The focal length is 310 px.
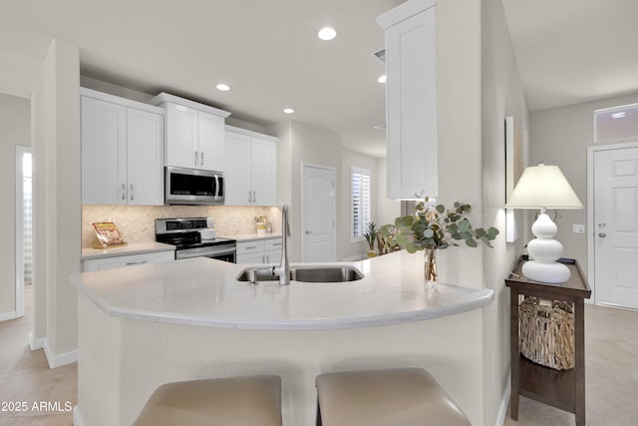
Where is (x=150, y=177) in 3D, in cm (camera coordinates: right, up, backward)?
(-186, 39, -340)

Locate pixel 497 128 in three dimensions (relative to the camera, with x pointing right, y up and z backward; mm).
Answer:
(1118, 529, -1932)

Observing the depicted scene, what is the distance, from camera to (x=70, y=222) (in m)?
2.61

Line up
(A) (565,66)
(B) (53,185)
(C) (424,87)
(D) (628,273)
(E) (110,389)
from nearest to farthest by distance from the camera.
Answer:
(E) (110,389) → (C) (424,87) → (B) (53,185) → (A) (565,66) → (D) (628,273)

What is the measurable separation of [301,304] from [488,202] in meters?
1.15

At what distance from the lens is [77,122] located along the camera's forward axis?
2.69 metres

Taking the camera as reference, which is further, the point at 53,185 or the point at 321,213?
the point at 321,213

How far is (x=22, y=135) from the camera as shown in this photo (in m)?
3.66

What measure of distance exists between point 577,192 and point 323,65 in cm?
374

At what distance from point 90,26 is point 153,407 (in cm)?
271

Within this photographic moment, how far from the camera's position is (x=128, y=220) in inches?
138

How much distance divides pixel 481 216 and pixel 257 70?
2580 millimetres

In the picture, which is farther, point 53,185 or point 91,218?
point 91,218

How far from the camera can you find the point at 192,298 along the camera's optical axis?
51.5 inches

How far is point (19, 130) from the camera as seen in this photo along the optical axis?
11.9ft

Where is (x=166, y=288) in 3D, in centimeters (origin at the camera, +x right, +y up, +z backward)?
(-72, -36, -146)

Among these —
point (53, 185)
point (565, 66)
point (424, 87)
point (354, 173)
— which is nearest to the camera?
point (424, 87)

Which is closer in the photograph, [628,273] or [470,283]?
[470,283]

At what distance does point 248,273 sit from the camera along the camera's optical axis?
1891 mm

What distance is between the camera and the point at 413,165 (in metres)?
1.81

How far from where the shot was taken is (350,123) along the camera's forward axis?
16.6 ft

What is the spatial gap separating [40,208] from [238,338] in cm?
282

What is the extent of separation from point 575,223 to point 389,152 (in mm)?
3797
